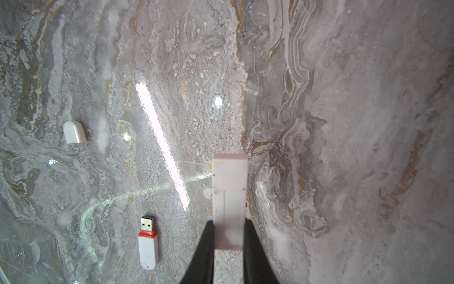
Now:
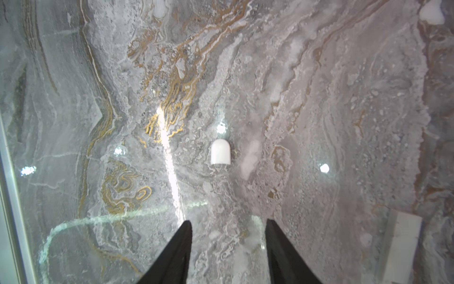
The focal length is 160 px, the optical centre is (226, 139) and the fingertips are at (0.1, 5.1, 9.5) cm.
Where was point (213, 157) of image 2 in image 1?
[66, 137]
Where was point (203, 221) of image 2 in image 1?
[82, 191]
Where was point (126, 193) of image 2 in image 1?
[21, 175]
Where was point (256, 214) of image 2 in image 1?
[119, 181]
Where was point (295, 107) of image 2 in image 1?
[126, 82]
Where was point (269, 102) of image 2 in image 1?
[104, 81]
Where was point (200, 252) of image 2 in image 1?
[87, 215]
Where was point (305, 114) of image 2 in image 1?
[136, 87]
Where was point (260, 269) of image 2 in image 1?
[132, 224]
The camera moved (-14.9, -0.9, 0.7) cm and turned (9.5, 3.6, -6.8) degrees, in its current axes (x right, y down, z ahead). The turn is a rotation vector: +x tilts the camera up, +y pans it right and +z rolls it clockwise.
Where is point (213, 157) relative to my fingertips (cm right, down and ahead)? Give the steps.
Match in image 1: (66, 137)
Lens distortion: small
Corrected for the turn = (66, 137) rotated by (-9.5, -3.6, 6.8) degrees = (44, 143)
Shift in x = 44 - 213 = -169 px
Pixels from centre = 44 - 226 = -182 px
Depth = (focal length × move right - pixels from centre × move ahead) / shift = (160 × (-14.9) - (-182) × 0.7) / (-169) = (-2384 - (-127.4)) / (-169) = -2256.6 / (-169) = 13.4 cm
Right of the camera = (x - centre x) × depth / focal length = (213 - 226) × 13.4 / 160 = -1.1 cm
Down from the camera = (y - centre y) × depth / focal length = (157 - 139) × 13.4 / 160 = 1.5 cm
From the fingertips = (right, down, depth) - fingertips = (-1.1, 1.5, 13.4) - (0.1, 5.1, 9.5) = (-1.2, -3.6, 3.9) cm
Is that point where the fingertips would close? no
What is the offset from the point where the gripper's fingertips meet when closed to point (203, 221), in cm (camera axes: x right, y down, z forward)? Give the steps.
Match in image 1: (82, 191)
Lens distortion: small
Corrected for the turn = (82, 191) rotated by (-9.5, -3.6, 6.8) degrees = (45, 206)
Shift in x = 45 - 203 = -158 px
Pixels from centre = 45 - 226 = -181 px
Depth = (focal length × move right - pixels from centre × move ahead) / shift = (160 × (-14.9) - (-181) × 0.7) / (-158) = (-2384 - (-126.7)) / (-158) = -2257.3 / (-158) = 14.3 cm
Right of the camera ≈ -2.1 cm
Down from the camera ≈ 6.8 cm
From the fingertips = (right, down, depth) - fingertips = (-2.1, 6.8, 14.3) - (0.1, 5.1, 9.5) = (-2.2, 1.7, 4.8) cm
Is that point where the fingertips would close? no
